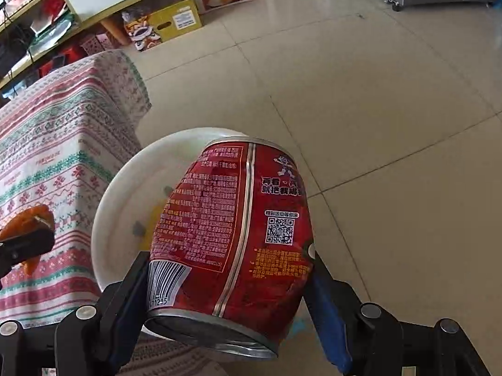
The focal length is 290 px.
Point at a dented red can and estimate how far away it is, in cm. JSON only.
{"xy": [234, 242], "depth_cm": 10.1}
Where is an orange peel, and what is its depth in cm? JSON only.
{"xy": [26, 221], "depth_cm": 17.7}
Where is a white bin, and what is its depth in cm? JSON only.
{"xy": [116, 224], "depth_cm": 26.8}
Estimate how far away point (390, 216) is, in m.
0.480
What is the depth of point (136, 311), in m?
0.085
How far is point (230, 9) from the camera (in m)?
1.012
